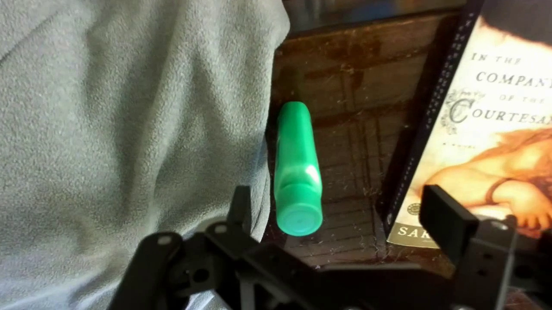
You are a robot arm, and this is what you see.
1. Tell me which of the book seen at (483, 168) and the green bottle seen at (298, 168) is more distant from the lens.
book
2. What depth does the camera see the grey cloth seen at (129, 129) at, in millimeters? Leave out the unit.
186
3. To grasp the green bottle seen at (298, 168), what opening width is needed, in millimeters? Leave out the unit.
24
